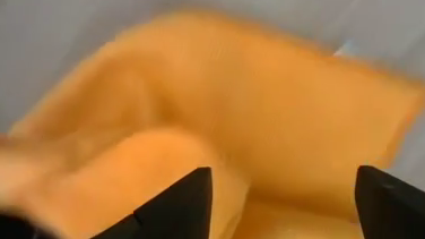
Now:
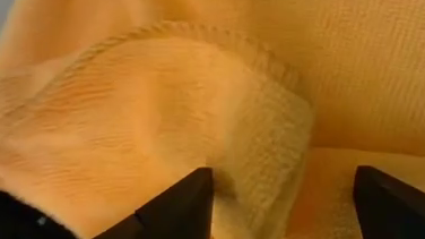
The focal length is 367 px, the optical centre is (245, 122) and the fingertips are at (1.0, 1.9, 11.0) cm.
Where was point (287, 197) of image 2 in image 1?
[227, 235]
